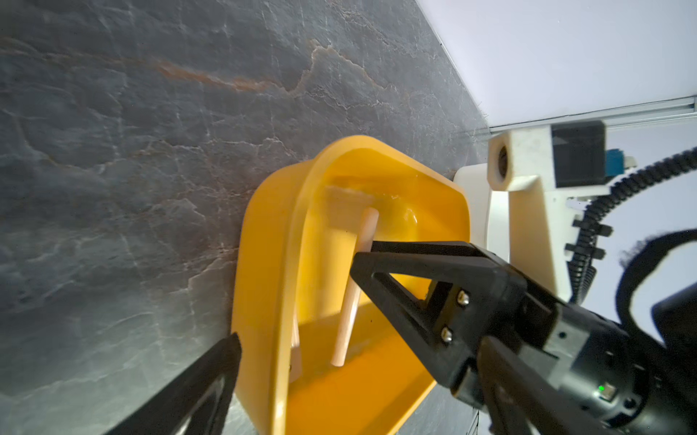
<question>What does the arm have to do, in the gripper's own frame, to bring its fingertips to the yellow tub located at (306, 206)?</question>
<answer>17 millimetres to the left, 48 millimetres up, 23 millimetres forward.</answer>
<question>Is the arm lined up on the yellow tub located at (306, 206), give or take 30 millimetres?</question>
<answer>Nope.</answer>
